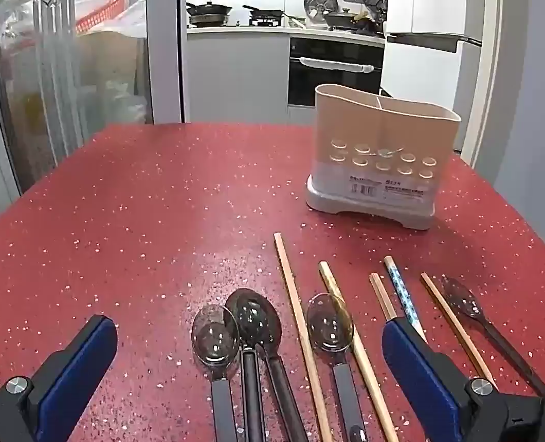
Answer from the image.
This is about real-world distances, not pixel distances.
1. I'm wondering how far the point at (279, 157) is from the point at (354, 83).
164.2 cm.
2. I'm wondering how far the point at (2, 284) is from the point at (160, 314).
17.6 cm.
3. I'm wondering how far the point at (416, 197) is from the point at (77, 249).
36.1 cm.
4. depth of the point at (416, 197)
32.1 cm.
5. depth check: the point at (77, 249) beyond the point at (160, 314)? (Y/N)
Y.
